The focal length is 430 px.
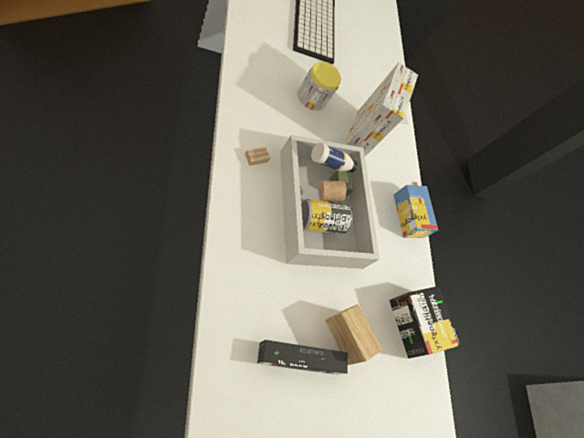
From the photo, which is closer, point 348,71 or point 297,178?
point 297,178

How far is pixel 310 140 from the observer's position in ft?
3.47

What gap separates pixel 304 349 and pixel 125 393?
765 mm

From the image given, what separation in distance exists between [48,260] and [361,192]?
1040mm

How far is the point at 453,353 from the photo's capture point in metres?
1.86

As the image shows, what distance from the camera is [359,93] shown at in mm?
1299

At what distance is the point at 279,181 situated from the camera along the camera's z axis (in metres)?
1.07

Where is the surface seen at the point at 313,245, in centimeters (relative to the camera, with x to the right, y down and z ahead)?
(5.1, 6.2, 102.8)

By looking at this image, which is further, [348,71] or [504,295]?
[504,295]

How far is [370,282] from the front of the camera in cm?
105.0

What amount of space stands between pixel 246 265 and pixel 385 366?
0.39 metres

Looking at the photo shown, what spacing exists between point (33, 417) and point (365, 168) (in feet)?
3.81

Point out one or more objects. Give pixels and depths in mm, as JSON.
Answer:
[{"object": "cylinder", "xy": [332, 191], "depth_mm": 995}, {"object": "box", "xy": [415, 212], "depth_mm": 1112}]

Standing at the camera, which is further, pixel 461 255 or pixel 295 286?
pixel 461 255

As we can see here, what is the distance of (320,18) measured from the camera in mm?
1340

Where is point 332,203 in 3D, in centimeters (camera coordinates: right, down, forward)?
(9.4, -3.5, 101.1)

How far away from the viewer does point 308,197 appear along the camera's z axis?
107.7 cm

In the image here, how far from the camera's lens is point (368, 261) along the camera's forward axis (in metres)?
1.00
